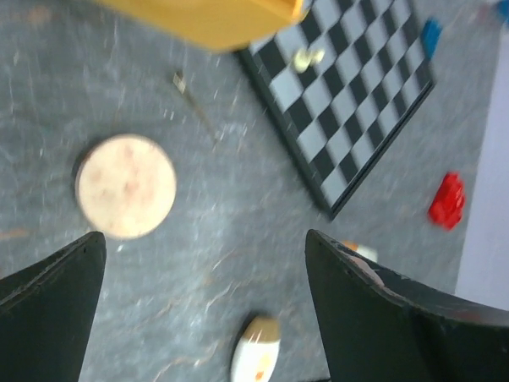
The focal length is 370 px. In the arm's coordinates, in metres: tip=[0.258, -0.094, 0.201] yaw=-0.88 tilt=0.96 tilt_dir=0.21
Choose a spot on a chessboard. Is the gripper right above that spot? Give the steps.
Chessboard: at (341, 105)
Where the gripper would land: (85, 200)
Offset right in the picture ≈ 0.307 m
Offset up in the picture ≈ 0.102 m
Picture right, in the arm's axes = (cos(yaw), sin(yaw)) = (cos(-0.88), sin(-0.88)) = (0.637, -0.771)
Picture up, in the arm's axes = (-sin(yaw), cos(yaw)) = (0.771, 0.637)
Move = offset right × picture right + offset up × picture up = 0.307 × (0.637, -0.771) + 0.102 × (0.771, 0.637) = (0.274, -0.172) m
New position = tip + move = (0.258, -0.094) + (0.274, -0.172) = (0.532, -0.266) m
Distance to move = √(0.274² + (-0.172)²) = 0.324 m
Lined up (within 0.02 m)? 0.324 ≥ 0.02, so no
